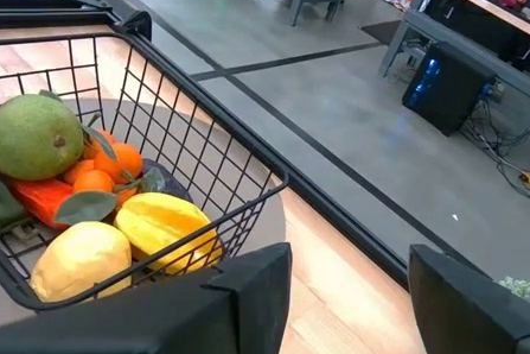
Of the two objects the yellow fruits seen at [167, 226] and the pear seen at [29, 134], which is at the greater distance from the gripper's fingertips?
pear
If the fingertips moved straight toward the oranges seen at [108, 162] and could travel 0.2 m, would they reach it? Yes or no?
No.
